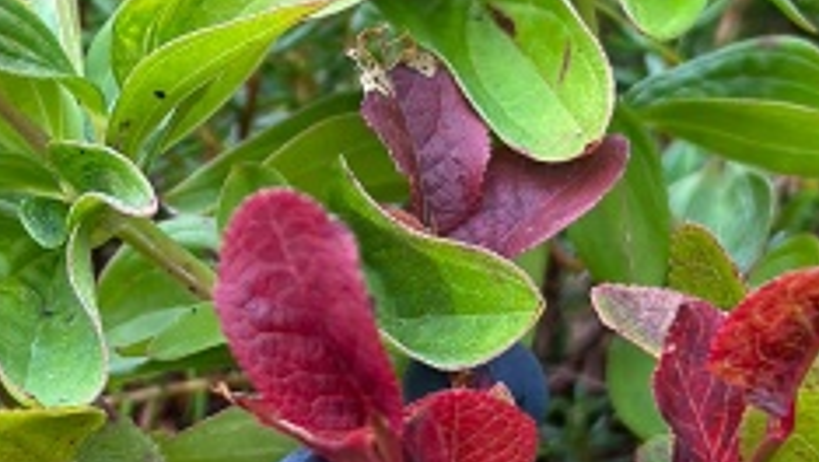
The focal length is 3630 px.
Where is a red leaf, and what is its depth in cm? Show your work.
Position in the image: (306, 320)
Endpoints: (253, 197), (355, 442)
Span in pixels = √((355 − 253)² + (442 − 197)²) = 265 px
True span ≈ 1.3 cm
Depth = focal length × true span ÷ span in pixels = 3630 × 1.3 ÷ 265 = 17.8 cm
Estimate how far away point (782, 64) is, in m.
0.225
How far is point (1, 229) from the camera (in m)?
0.208
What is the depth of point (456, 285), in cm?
19.7
